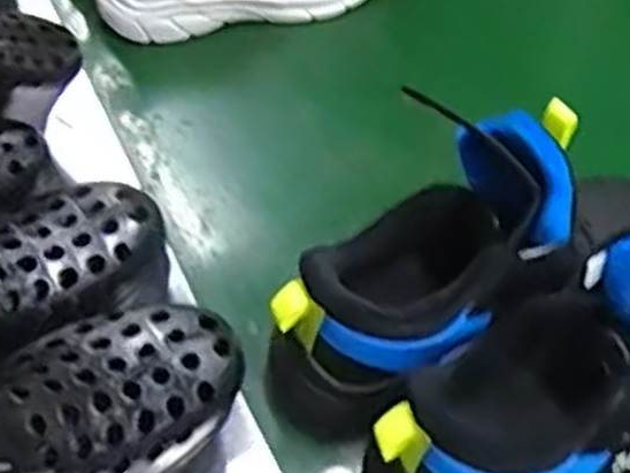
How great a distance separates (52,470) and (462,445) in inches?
7.46

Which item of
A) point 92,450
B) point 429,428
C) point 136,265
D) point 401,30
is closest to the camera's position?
point 92,450

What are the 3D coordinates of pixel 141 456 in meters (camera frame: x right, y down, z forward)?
(-0.075, 0.093, 0.414)

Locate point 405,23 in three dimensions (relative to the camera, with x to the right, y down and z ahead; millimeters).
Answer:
(78, -186, 780)

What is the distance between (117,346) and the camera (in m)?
0.430

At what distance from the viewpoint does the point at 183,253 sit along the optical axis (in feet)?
2.074

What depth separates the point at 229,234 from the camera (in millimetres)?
655

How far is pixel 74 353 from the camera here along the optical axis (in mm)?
424

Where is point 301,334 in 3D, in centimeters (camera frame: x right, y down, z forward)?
(-0.8, 5.2, 52.3)

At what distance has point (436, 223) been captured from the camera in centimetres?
55.5

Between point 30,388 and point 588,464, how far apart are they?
27.1cm

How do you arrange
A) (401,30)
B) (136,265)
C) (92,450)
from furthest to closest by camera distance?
1. (401,30)
2. (136,265)
3. (92,450)

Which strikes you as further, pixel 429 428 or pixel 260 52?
pixel 260 52

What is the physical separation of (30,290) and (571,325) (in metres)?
0.294

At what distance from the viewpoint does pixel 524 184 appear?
50.3 cm

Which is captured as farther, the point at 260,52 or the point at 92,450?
the point at 260,52

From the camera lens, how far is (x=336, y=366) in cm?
53.5

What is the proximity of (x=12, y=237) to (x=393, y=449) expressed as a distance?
221 millimetres

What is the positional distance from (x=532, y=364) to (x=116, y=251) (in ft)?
0.793

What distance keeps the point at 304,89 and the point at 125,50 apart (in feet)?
0.527

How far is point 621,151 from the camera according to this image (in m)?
0.691

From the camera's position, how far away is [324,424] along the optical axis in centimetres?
54.3
